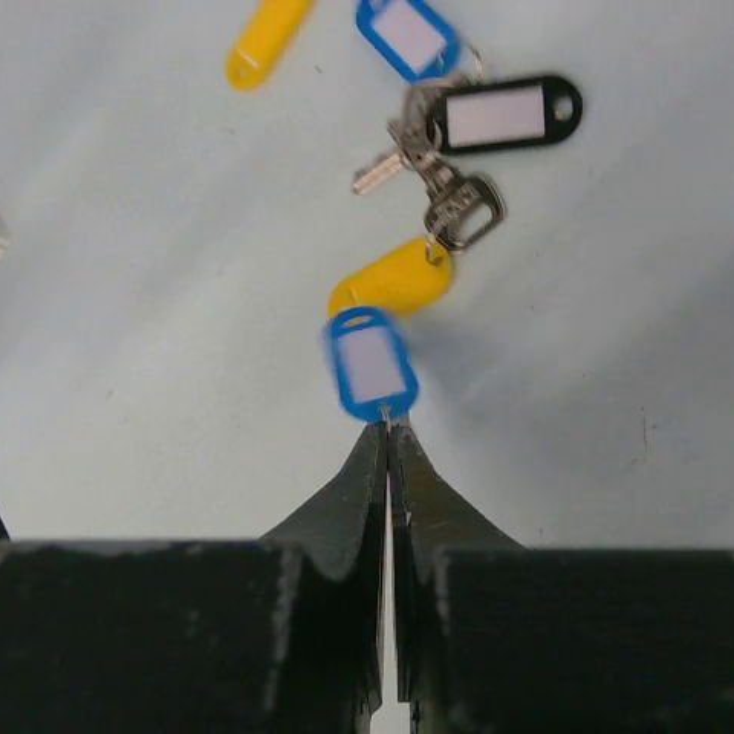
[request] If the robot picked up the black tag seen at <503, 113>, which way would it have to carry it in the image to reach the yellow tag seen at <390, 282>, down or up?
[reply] Down.
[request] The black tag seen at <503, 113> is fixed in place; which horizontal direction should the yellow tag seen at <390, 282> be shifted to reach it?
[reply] Right.
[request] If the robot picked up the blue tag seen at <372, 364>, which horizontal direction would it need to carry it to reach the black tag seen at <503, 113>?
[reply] Right.
